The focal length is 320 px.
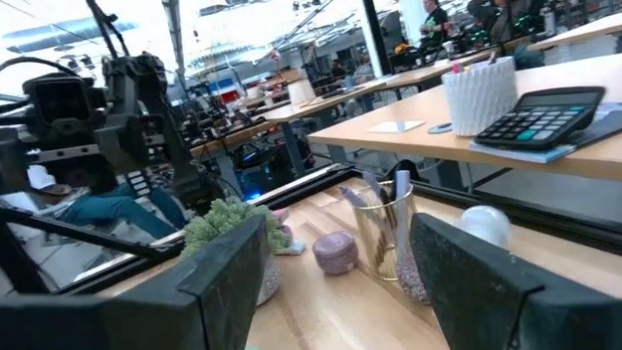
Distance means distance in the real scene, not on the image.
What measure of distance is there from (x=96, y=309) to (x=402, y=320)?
13.57 inches

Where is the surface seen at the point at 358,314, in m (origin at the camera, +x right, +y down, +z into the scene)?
(0.053, 0.156, 0.360)

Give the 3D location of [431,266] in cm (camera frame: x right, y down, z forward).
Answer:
(3.6, 2.7, 9.5)

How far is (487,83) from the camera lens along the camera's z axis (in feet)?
1.738

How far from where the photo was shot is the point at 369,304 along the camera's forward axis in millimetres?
370

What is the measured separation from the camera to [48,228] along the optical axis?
0.618 metres

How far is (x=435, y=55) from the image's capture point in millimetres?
3113

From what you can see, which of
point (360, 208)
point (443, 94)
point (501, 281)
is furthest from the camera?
point (443, 94)

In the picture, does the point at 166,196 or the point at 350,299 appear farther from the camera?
the point at 166,196

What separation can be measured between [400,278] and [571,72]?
0.825m

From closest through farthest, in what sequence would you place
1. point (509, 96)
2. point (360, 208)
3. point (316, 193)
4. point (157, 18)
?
point (360, 208), point (509, 96), point (316, 193), point (157, 18)

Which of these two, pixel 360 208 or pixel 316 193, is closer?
pixel 360 208

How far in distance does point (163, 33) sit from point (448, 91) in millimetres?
4366

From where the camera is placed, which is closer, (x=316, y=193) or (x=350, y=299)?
(x=350, y=299)

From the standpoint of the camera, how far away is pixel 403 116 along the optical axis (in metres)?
0.969

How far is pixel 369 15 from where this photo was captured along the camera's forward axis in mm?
2585

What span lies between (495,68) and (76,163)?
1.988ft

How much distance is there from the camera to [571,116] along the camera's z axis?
1.403ft

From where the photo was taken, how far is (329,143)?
3.486 ft

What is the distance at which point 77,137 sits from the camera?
1.114ft

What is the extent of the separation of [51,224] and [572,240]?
829 mm

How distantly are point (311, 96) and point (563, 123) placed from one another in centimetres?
245.6

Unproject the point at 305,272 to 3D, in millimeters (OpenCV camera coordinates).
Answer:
(-9, 146, 484)
